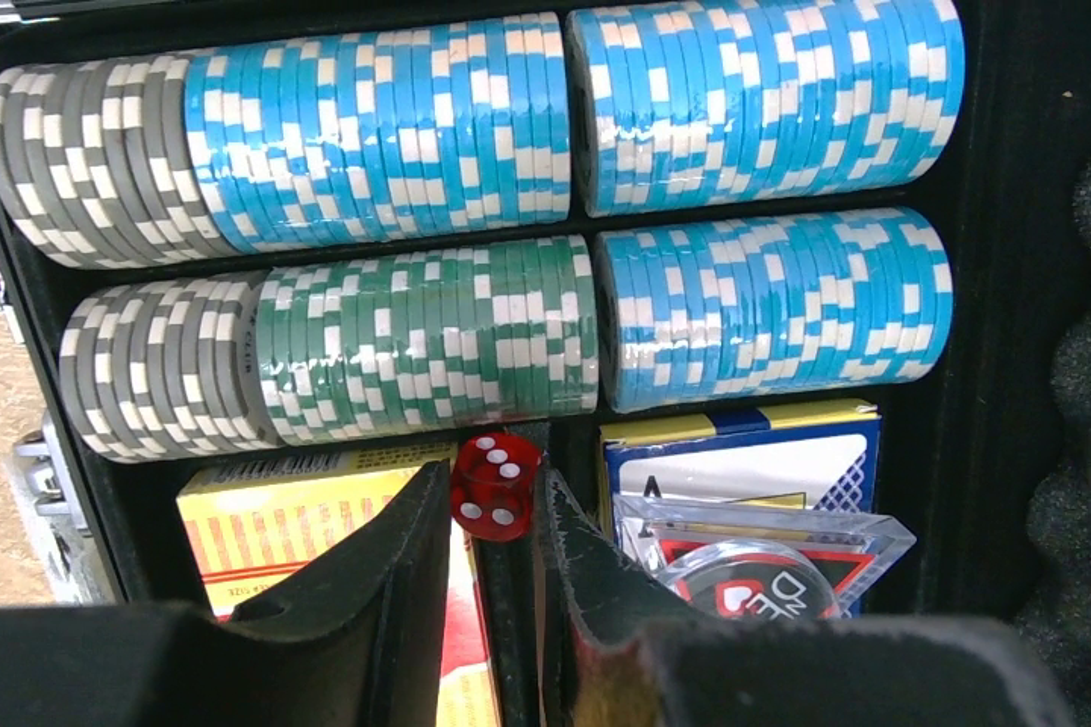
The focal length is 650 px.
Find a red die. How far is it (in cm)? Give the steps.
Pixel: (496, 465)
Edge pixels: (484, 538), (502, 433)
Size in the image = sqrt((502 - 484)^2 + (538 - 433)^2) = 107 px
Physical size ≈ 2.5 cm
Depth = focal length * physical size / size in the image = 650 * 2.5 / 107 = 15.2 cm
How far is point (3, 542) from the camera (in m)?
0.19
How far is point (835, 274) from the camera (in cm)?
12.8
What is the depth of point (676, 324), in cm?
12.7
